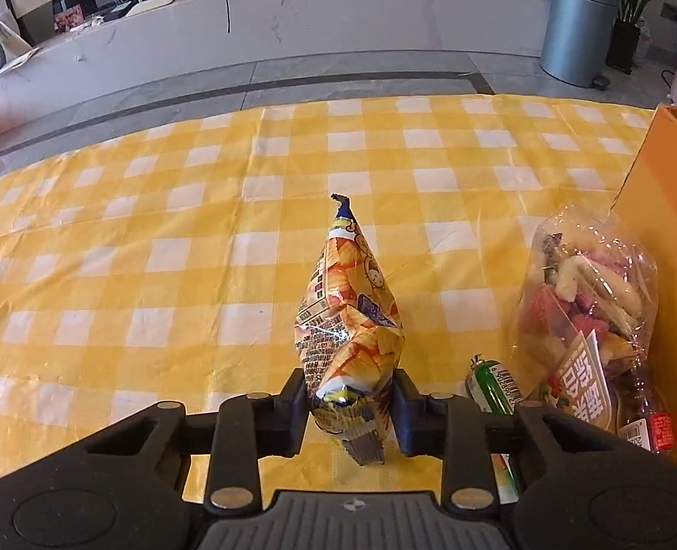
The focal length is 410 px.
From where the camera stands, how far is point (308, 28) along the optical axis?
1267 millimetres

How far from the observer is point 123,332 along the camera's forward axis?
22.9 centimetres

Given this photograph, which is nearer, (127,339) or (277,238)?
(127,339)

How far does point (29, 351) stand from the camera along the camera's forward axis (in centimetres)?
22.3

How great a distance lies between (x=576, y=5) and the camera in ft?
3.17

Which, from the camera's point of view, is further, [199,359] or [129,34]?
[129,34]

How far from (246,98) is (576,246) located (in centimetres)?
123.2

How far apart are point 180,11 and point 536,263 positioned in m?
1.51

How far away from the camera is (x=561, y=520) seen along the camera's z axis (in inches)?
1.93

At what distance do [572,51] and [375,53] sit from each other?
716 millimetres

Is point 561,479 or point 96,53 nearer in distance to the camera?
point 561,479

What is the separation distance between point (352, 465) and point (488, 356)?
0.09 meters

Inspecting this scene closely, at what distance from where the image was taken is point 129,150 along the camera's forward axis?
0.35 m

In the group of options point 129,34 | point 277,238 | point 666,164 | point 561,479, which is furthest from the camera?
point 129,34

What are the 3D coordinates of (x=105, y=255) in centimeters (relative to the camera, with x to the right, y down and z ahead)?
(-17.3, -1.5, 26.9)

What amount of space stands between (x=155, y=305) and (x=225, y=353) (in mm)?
62

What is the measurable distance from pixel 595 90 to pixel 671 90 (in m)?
0.46

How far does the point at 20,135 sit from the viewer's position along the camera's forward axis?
4.474 feet

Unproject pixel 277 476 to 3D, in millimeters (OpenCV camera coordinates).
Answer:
(-29, 95, 176)

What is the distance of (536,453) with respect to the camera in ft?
0.24

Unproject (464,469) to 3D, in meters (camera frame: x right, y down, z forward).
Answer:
(0.023, 0.037, 0.069)

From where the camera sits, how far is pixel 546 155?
302 millimetres

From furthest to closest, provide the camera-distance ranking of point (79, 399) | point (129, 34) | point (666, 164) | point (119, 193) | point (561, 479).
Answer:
1. point (129, 34)
2. point (119, 193)
3. point (79, 399)
4. point (666, 164)
5. point (561, 479)
